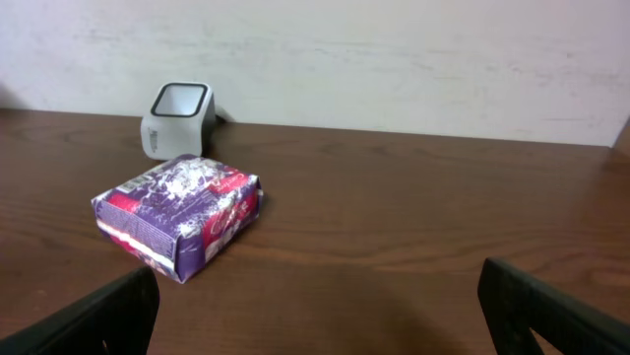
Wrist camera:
<question>Suppose a depth sensor's output is colored so far things are bright and near things are dark. Which of the purple snack pack or the white barcode scanner shows up darker?</question>
<answer>The purple snack pack</answer>
<question>Facing the lens head-on, would the purple snack pack be off to your right or left?</question>
<answer>Right</answer>
<question>When laying out callouts, which side of the purple snack pack, left or right, is farther from the gripper?</question>
<answer>Left</answer>
<question>In a depth map from this camera where larger values mean farther, would the white barcode scanner have a larger value than the purple snack pack?</question>
<answer>Yes</answer>
<question>For the shortest reach from an image edge to the white barcode scanner, should the arm enter from the right or left edge?</question>
<answer>Left</answer>
<question>To slide the white barcode scanner toward the centre of the photo, which side of it should I push, left or right?</question>
<answer>Left</answer>
